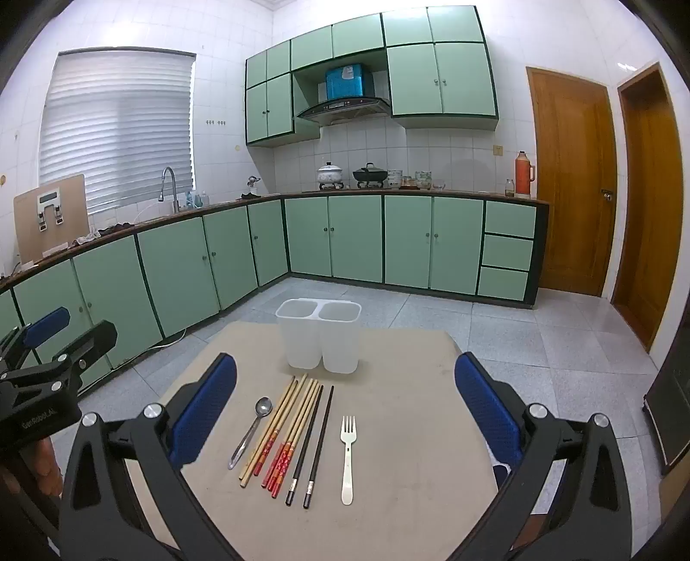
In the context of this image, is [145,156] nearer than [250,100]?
Yes

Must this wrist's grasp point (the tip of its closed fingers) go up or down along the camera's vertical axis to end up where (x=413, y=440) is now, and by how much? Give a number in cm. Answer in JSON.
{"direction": "down", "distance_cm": 19.4}

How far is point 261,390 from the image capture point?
17.23 inches

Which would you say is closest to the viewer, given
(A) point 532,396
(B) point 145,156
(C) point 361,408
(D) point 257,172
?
(C) point 361,408

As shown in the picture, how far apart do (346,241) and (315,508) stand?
196.1 centimetres

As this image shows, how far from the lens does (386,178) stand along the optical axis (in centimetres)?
207.0

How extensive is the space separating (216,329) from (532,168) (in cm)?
255.7

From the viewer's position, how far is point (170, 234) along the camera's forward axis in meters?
1.32

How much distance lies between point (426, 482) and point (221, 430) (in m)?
0.32

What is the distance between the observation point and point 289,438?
0.34 metres

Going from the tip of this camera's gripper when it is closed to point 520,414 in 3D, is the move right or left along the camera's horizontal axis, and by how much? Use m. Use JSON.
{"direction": "right", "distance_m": 0.058}

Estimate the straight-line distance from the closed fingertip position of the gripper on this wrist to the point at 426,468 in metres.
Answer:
0.28

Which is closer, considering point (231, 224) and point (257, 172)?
point (231, 224)

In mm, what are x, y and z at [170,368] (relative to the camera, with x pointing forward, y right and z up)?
(1189, -993, -483)

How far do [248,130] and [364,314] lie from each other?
7.006 ft

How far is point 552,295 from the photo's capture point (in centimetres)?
177.3

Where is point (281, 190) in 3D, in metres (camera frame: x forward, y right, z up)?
(2.821, -0.742, 1.042)

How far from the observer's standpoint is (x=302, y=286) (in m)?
2.25

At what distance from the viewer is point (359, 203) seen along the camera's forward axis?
1.93 m

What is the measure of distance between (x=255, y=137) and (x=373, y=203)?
1.44 meters

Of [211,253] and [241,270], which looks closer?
[211,253]

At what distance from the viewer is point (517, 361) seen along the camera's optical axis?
113.4 cm

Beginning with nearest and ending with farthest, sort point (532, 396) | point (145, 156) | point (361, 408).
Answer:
point (361, 408)
point (532, 396)
point (145, 156)

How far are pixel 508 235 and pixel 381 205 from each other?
3.033ft

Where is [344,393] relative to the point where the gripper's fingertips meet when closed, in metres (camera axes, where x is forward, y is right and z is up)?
(0.304, -0.005, -0.157)

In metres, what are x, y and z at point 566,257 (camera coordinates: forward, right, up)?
(1.730, 1.925, 0.219)

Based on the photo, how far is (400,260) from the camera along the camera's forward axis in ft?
6.37
